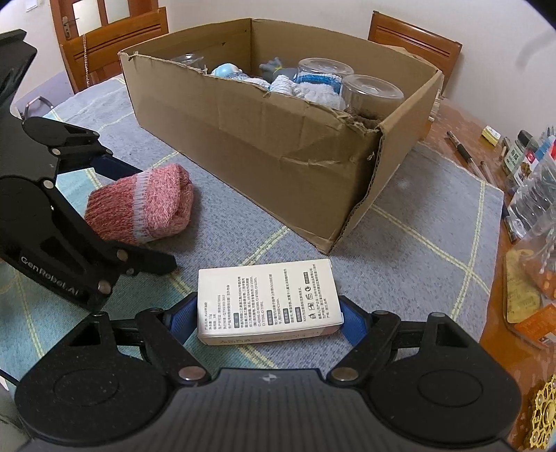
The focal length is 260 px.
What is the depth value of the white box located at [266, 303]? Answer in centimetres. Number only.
12.5
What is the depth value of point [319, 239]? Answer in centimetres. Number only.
17.6
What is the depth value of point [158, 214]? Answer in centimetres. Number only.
16.0
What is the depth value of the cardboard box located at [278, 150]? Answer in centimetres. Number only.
13.9
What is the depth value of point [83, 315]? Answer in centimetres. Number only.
14.8
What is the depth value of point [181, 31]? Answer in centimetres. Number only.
23.6
